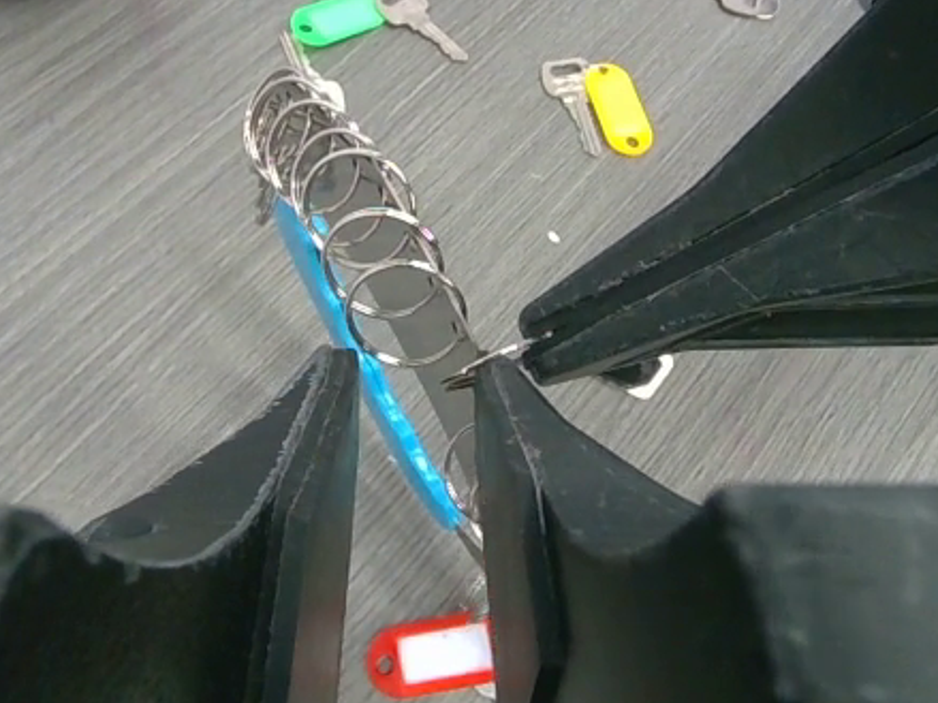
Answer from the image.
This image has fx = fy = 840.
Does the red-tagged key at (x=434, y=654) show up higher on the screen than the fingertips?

no

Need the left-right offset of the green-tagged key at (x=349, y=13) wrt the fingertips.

left: 1.3 inches

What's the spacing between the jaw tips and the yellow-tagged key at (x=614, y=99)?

10.2 inches

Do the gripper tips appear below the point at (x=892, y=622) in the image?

no

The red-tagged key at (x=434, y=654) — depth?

10.9 inches

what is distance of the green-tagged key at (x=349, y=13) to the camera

15.2 inches

